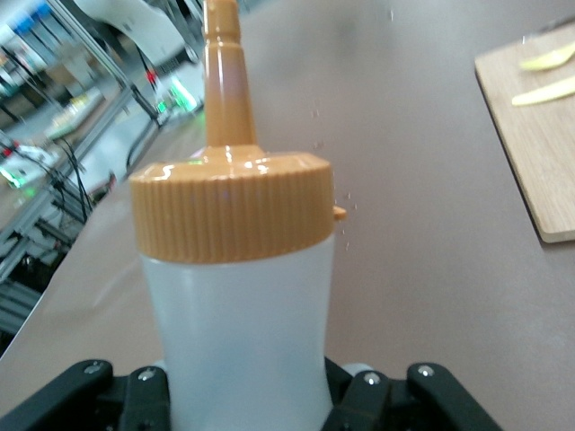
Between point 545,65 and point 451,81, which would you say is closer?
point 545,65

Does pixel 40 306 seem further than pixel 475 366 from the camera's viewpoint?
Yes

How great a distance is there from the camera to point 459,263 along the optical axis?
0.343m

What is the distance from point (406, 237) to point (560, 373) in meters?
0.179

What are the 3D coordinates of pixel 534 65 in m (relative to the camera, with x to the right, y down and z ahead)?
(0.315, -0.195, 0.445)

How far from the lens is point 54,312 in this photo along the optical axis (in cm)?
66.3

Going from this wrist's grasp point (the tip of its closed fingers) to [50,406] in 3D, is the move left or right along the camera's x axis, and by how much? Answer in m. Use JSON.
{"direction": "left", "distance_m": 0.049}

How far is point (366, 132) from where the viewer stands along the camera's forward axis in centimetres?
55.6

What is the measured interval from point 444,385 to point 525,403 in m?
0.215

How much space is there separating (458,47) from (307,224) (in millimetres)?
641

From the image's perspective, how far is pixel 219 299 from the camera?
0.085 metres

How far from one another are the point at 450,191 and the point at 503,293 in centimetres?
13.8

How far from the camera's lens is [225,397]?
0.088 metres

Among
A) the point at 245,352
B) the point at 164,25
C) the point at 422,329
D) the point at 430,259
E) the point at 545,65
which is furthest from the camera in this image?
the point at 164,25

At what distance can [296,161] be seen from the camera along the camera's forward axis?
96mm

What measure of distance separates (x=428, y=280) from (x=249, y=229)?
31.1 cm

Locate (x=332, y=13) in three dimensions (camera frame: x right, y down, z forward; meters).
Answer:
(0.125, -0.589, 0.999)

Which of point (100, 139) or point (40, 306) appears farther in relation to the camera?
point (100, 139)

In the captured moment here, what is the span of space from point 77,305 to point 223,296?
68.6 cm

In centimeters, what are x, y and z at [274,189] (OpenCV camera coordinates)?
(-0.4, -0.6, 8.1)

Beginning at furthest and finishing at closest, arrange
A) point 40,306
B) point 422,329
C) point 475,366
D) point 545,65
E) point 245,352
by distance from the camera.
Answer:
point 40,306, point 545,65, point 422,329, point 475,366, point 245,352

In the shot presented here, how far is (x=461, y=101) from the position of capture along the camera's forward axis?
49.5 centimetres

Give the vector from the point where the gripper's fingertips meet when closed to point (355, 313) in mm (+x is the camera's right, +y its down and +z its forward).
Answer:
(79, 41, 199)

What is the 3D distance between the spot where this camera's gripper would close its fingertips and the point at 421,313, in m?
0.216

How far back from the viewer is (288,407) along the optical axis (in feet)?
0.309

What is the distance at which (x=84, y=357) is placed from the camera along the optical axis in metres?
0.531

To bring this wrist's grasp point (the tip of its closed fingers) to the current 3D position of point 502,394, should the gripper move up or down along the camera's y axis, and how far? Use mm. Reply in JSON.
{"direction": "down", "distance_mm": 75}
